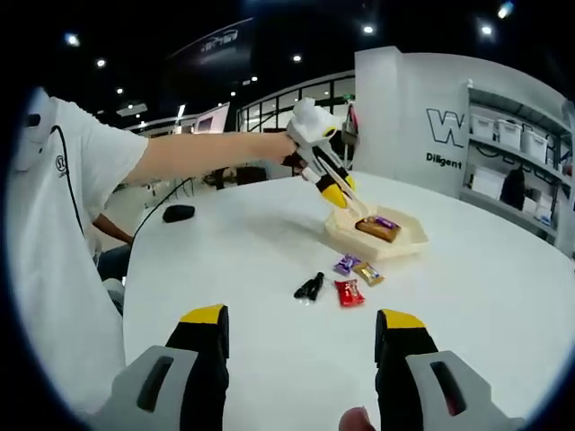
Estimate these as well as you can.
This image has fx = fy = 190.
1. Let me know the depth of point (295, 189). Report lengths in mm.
About 686 millimeters from the camera.
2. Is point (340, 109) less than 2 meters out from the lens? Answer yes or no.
no
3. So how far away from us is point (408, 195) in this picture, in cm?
Looks like 67.7 centimeters.
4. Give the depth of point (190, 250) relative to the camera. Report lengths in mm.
I'd estimate 307 millimeters.
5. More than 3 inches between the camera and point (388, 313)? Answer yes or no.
yes
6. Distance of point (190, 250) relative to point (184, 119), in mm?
I get 5597 millimeters.
